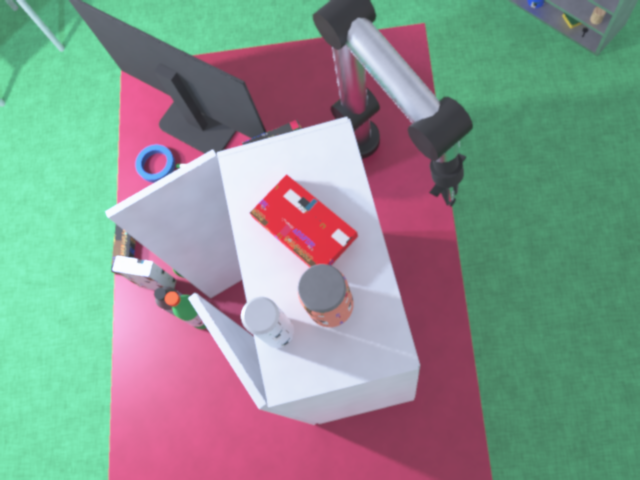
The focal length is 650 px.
(1) Quick one: depth of the surface at (363, 148) (m)?
Solution: 1.74 meters
(2) Any idea how far the box @ (143, 273) is from the jar @ (325, 295) (m)?
Solution: 0.79 meters
(3) Of the two, the jar @ (325, 295) and the surface at (226, 284), which is closest to the camera?
Solution: The jar @ (325, 295)
(4) Can you see whether the surface at (174, 111) or the surface at (267, 462) is farther from the camera?
Solution: The surface at (174, 111)
(5) what depth is the box @ (143, 273) at
Use m.
Solution: 1.56 meters
(6) Can you tell how far the surface at (622, 120) is from the camera (m)?
Solution: 2.62 meters
(7) What's the z-distance of the surface at (51, 150) from the camera (m)?
Solution: 2.92 meters
